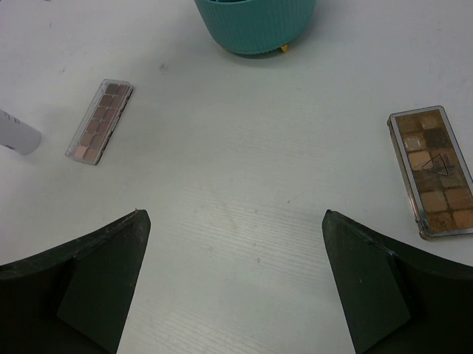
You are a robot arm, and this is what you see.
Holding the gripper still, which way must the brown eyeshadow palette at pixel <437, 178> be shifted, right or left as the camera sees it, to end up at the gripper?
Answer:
left
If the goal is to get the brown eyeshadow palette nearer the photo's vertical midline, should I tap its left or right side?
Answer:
right
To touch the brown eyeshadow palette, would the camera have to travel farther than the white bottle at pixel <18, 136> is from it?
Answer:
no
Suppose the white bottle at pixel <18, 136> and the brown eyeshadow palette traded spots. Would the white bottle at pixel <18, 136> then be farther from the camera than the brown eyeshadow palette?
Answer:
no
